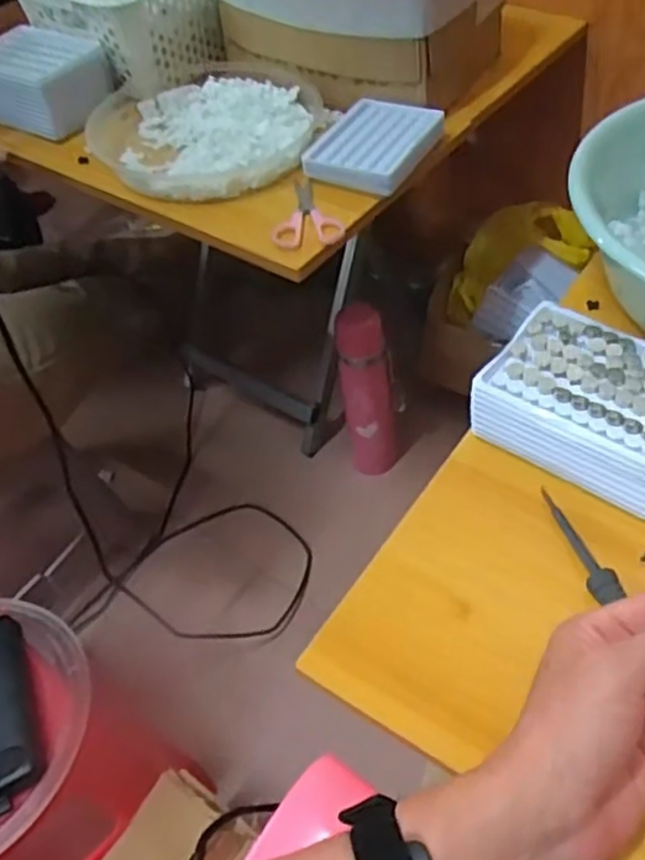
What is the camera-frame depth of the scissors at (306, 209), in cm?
68.9
